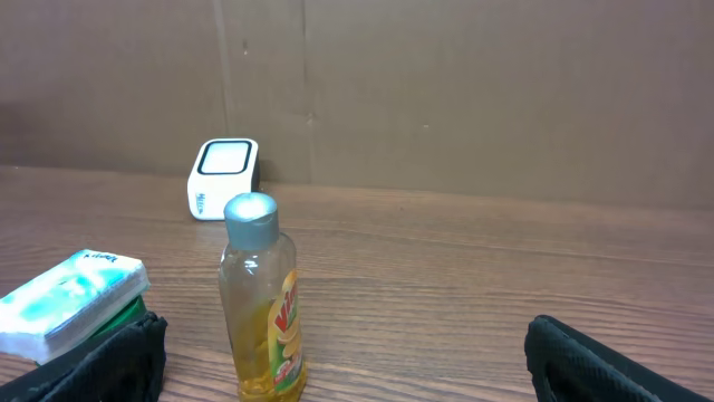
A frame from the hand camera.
what sideways move puts the gripper in line with the yellow bottle? Answer: 5.8 cm left
Robot self-check: advance 14 cm in gripper direction; still short of the yellow bottle? Answer: no
